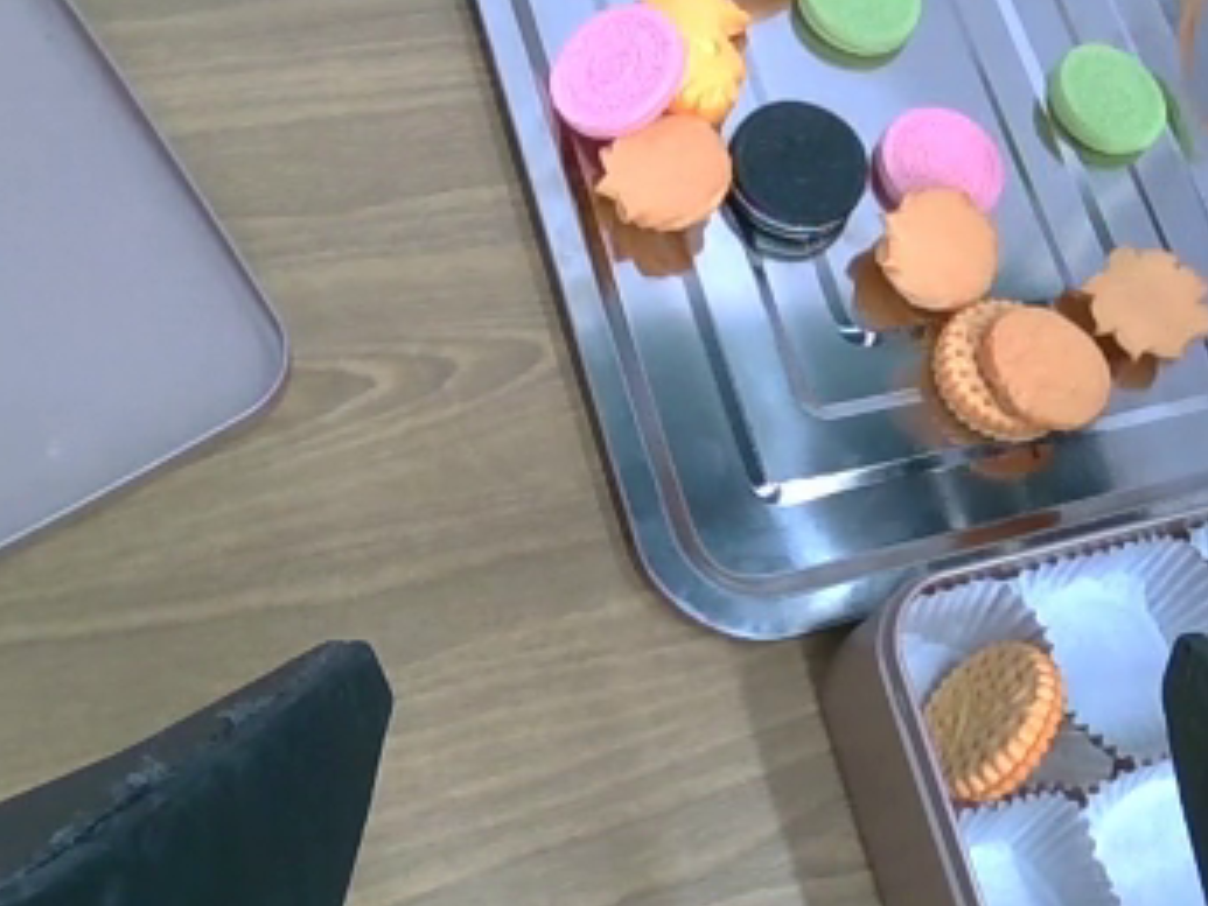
(1) Which way does the round orange cookie located at [940, 239] slide in the picture if it's pulled away from the orange flower cookie located at [1150, 299], left or right?
Solution: left
(2) Suppose someone mistakenly exchanged the positions of the orange flower cookie located at [1150, 299] and the round orange cookie located at [940, 239]. Would the round orange cookie located at [940, 239] end up on the left or right of the orange flower cookie located at [1150, 299] from this camera's view?
Solution: right
